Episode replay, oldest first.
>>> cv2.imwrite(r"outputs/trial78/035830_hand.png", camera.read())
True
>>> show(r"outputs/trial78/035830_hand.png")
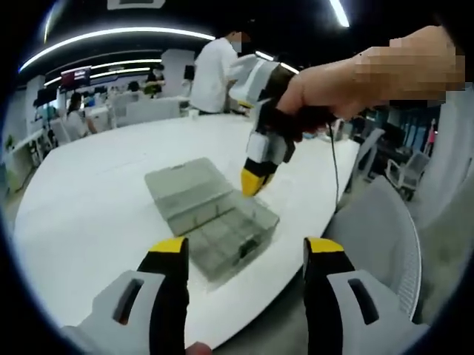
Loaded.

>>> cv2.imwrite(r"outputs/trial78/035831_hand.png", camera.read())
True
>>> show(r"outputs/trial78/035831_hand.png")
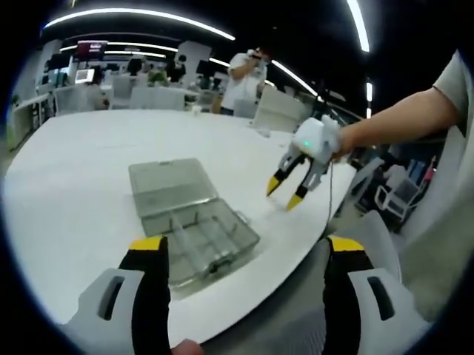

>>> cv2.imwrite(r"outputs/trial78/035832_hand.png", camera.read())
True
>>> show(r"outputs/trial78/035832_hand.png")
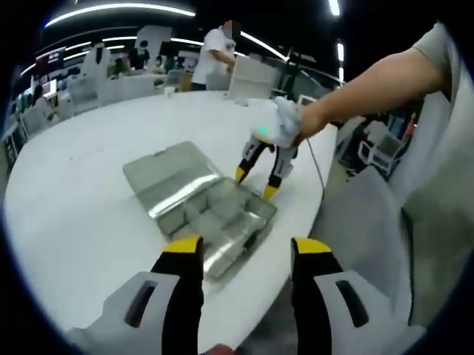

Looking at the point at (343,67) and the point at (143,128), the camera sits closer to the point at (143,128).
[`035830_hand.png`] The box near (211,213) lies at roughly 302 millimeters from the camera.
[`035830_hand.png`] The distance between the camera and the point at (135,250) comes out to 204 millimeters.
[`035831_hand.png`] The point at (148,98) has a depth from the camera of 913 millimeters.
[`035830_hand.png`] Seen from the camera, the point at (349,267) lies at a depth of 64 millimeters.
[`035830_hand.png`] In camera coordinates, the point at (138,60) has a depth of 3127 millimeters.
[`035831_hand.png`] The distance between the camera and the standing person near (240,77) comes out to 1343 millimeters.
